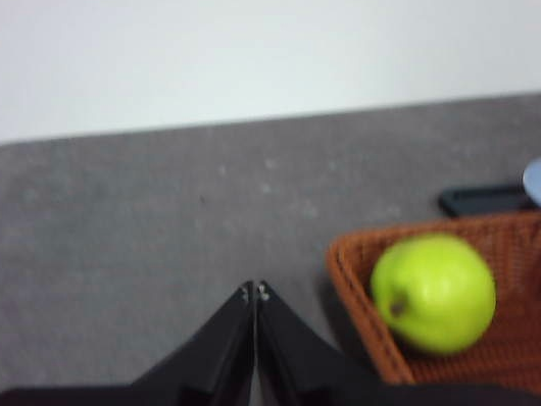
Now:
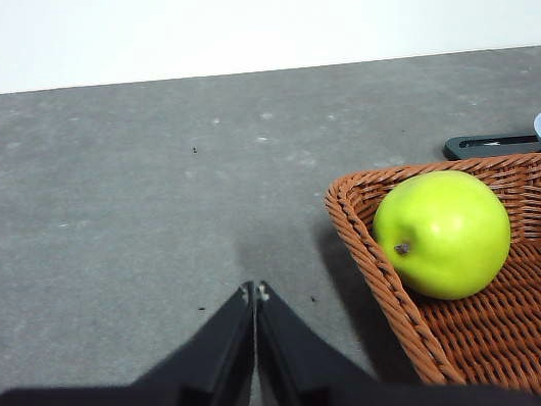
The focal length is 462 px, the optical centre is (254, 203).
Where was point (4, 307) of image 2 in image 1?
[25, 358]
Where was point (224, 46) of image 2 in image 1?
[230, 95]
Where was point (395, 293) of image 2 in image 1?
[387, 350]
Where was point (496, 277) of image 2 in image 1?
[485, 333]
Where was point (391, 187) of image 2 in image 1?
[386, 249]
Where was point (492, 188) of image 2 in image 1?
[480, 245]
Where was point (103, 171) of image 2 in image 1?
[116, 220]
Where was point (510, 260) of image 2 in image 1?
[498, 316]
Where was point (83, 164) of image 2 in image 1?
[97, 213]
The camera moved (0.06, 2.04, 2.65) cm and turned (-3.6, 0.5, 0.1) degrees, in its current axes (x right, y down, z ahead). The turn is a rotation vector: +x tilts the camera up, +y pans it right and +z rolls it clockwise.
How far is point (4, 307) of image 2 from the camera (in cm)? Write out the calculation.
Match in image 1: (25, 358)
Lens distortion: small
Corrected for the turn = (25, 358) rotated by (3.6, -0.5, -0.1) degrees = (25, 327)
Parallax in x = 25 - 4 = 21 px
Pixels from centre = 25 - 254 = -229 px
Depth = (focal length × move right - pixels from centre × move ahead) / parallax = (462 × 0.06 - (-229) × 2.65) / 21 = (27.72 - (-606.85)) / 21 = 634.57 / 21 = 30.2 cm
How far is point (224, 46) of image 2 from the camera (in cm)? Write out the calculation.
Match in image 1: (230, 95)
Lens distortion: small
Corrected for the turn = (230, 95) rotated by (3.6, -0.5, -0.1) degrees = (225, 64)
Parallax in y = 64 - 46 = 18 px
Pixels from centre = 64 - 203 = -139 px
Depth = (focal length × move down - pixels from centre × move ahead) / parallax = (462 × 2.04 - (-139) × 2.65) / 18 = (942.48 - (-368.35)) / 18 = 1310.83 / 18 = 72.8 cm
